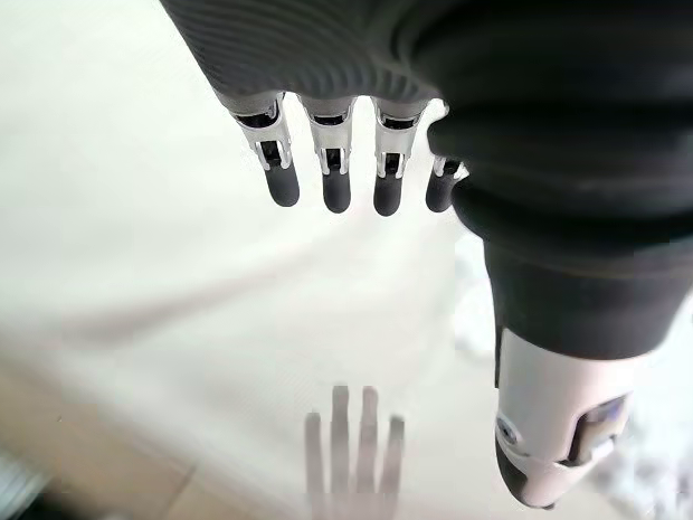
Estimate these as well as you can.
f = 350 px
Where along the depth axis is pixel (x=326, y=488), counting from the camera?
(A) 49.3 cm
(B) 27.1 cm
B
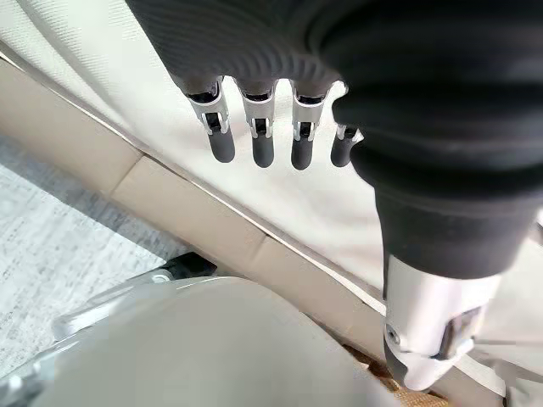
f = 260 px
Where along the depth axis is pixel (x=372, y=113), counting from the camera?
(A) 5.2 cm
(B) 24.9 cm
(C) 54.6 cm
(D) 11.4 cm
A
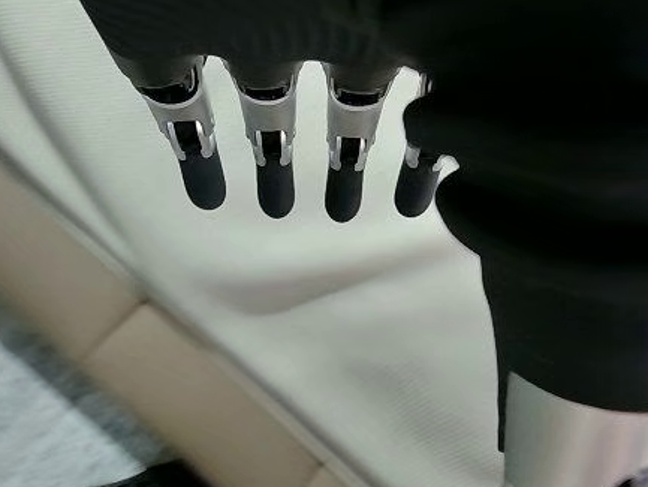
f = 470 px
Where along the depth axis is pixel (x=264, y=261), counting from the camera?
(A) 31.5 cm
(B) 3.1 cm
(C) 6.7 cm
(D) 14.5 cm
A
